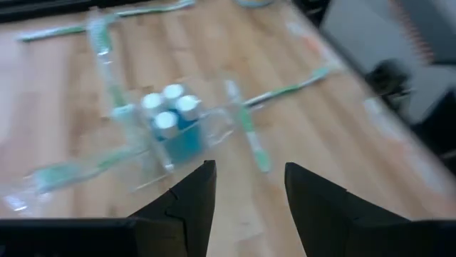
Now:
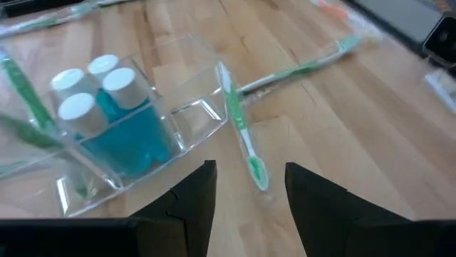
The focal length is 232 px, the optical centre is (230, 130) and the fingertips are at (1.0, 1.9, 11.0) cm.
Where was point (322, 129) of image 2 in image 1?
[300, 133]
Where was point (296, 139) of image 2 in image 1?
[284, 139]
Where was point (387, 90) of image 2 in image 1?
[342, 109]
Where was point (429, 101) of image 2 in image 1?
[366, 118]
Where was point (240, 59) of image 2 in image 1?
[244, 77]
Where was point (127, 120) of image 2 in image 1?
[188, 128]
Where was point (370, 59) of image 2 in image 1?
[334, 84]
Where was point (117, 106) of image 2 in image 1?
[181, 119]
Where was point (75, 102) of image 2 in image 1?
[163, 118]
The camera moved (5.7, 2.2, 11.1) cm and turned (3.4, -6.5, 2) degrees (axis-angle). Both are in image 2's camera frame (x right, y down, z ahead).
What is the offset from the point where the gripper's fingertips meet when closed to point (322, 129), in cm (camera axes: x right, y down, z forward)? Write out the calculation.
Same point in image 1: (300, 133)
Lens distortion: small
Corrected for the turn = (300, 133) rotated by (-3.4, 6.5, -2) degrees = (330, 144)
Shift in y = 144 - 129 = 15 px
Pixels from centre = 144 - 130 = 14 px
Depth = (focal length * move down - pixels from centre * move ahead) / shift = (232 * 2.2 - 14 * 11.1) / 15 = (510.4 - 155.4) / 15 = 355 / 15 = 23.7 cm
Right of the camera = (x - centre x) * depth / focal length = (322 - 230) * 23.7 / 232 = 9.4 cm
Down from the camera = (y - centre y) * depth / focal length = (129 - 130) * 23.7 / 232 = -0.1 cm
Offset = (right, down, depth) - fingertips = (9.4, -0.1, 23.7) - (1.0, 1.9, 11.0) = (8.4, -2.0, 12.7) cm
If I closed now, would that point be between the fingertips? no
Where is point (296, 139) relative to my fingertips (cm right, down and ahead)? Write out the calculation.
Same point in image 1: (284, 139)
Lens distortion: small
Corrected for the turn = (284, 139) rotated by (-3.4, 6.5, -2) degrees = (313, 151)
Shift in x = 313 - 296 = 17 px
Pixels from centre = 313 - 230 = 83 px
Depth = (focal length * move right - pixels from centre * move ahead) / shift = (232 * 5.7 - 83 * 11.1) / 17 = (1322.4 - 921.3) / 17 = 401.1 / 17 = 23.6 cm
Right of the camera = (x - centre x) * depth / focal length = (296 - 230) * 23.6 / 232 = 6.7 cm
Down from the camera = (y - centre y) * depth / focal length = (139 - 130) * 23.6 / 232 = 0.9 cm
Offset = (right, down, depth) - fingertips = (6.7, 0.9, 23.6) - (1.0, 1.9, 11.0) = (5.7, -1.0, 12.6) cm
If I closed now, would that point be between the fingertips? no
